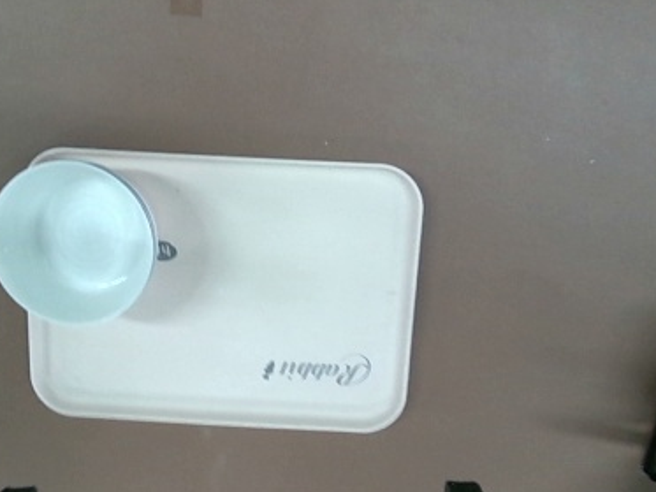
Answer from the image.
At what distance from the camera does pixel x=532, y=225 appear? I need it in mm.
535

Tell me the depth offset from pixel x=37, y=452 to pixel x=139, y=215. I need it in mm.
-85

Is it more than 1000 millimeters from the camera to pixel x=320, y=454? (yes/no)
No.

